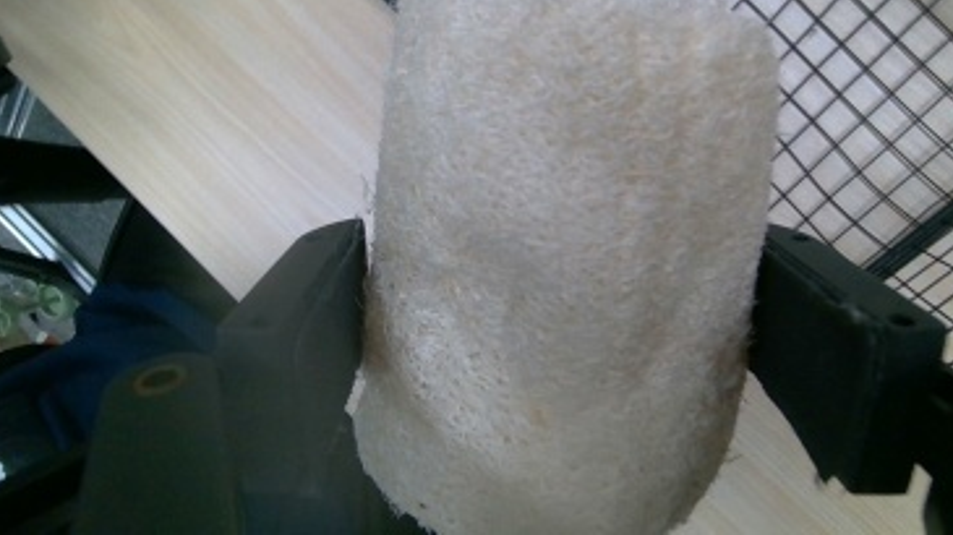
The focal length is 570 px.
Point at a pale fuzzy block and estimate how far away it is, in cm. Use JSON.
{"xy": [580, 123], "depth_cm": 6.7}
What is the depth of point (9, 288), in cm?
134.1
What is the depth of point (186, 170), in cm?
31.4
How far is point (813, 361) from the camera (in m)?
0.076
